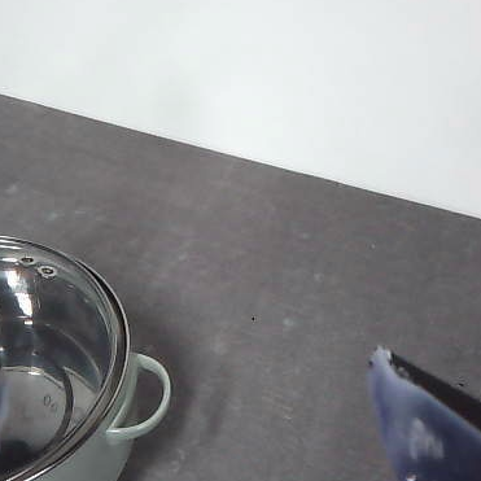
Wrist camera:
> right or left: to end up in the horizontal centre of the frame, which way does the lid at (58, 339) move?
right
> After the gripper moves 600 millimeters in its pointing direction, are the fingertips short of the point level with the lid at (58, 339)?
no
